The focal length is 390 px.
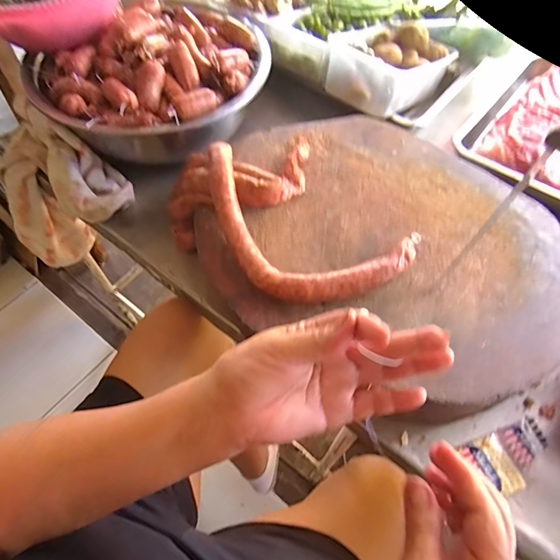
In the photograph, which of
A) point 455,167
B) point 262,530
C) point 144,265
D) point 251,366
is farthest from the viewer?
point 144,265

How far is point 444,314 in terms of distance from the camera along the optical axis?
1.395ft

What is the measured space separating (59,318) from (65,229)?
74.7 centimetres

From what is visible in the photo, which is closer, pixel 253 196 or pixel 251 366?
pixel 251 366

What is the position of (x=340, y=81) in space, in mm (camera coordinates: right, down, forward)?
(104, -339, 669)

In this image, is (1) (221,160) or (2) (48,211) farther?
(2) (48,211)

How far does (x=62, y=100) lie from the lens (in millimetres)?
552

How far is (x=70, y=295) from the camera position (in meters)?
1.335

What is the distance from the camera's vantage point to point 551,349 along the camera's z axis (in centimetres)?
41.3

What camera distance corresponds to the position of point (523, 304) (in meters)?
0.439

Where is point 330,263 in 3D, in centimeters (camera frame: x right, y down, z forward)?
(5.9, -1.9, 45.8)

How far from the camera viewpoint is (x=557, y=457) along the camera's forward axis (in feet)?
1.428

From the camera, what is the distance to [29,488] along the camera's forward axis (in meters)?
0.279

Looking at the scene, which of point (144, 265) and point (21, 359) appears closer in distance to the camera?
point (144, 265)

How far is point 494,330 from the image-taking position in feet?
1.383

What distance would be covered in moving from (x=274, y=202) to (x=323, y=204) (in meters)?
0.065

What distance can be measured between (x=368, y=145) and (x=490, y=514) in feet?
1.541

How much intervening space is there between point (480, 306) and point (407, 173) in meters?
0.208

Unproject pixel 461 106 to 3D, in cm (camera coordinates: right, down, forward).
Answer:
(35.6, -34.0, 76.8)

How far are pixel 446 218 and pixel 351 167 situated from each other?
5.66 inches

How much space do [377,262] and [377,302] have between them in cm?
4.4

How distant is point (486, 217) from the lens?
1.598ft

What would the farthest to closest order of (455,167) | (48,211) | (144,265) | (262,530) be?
(48,211), (144,265), (455,167), (262,530)
